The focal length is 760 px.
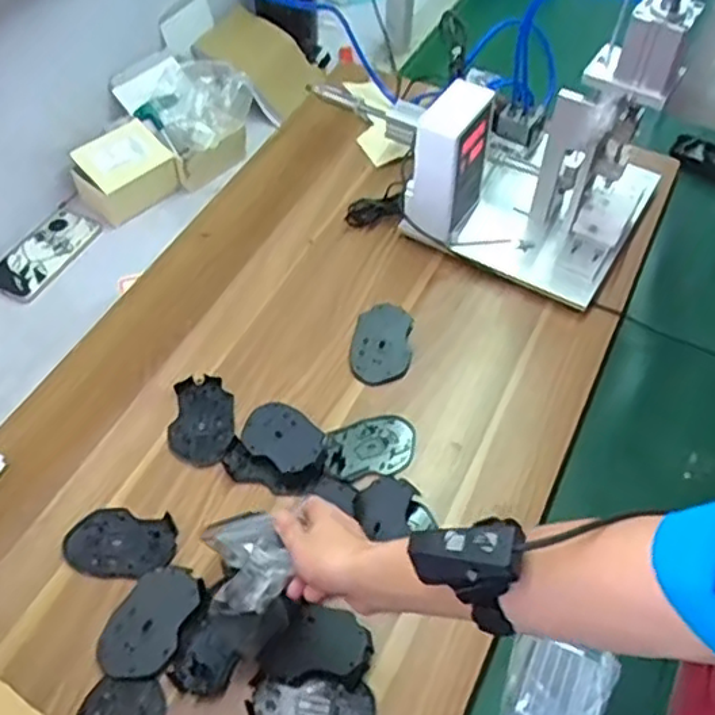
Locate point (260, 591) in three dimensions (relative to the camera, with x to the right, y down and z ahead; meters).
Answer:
(-0.079, 0.191, 0.623)

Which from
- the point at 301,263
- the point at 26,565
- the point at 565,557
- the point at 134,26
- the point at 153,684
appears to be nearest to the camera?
the point at 565,557

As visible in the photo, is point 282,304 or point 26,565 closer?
point 26,565

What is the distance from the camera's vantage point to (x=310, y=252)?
1.06 metres

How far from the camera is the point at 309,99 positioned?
3.821 feet

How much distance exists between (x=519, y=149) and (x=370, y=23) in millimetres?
457

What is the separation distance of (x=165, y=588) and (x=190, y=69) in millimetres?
818

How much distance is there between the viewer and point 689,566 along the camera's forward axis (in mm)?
408

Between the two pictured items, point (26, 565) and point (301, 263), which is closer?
point (26, 565)

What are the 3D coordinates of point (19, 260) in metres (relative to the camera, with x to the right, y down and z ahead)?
(-0.481, -0.138, 1.083)

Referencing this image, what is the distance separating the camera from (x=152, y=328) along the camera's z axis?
994 millimetres

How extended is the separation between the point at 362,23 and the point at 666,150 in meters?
0.59

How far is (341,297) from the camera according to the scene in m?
1.01

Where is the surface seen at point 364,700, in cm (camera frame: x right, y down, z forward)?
(0.7, 32.0, 71.0)

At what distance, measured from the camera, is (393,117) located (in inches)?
44.52

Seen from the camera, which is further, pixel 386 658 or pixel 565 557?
pixel 386 658

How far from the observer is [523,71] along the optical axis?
3.464 ft

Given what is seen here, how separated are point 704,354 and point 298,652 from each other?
64.7 cm

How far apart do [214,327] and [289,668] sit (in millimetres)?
430

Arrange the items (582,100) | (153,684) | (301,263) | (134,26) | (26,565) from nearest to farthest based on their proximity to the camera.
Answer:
(153,684), (26,565), (582,100), (301,263), (134,26)

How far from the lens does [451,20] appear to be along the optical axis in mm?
1088

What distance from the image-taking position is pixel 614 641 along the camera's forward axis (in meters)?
0.46

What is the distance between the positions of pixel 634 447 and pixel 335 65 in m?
0.91
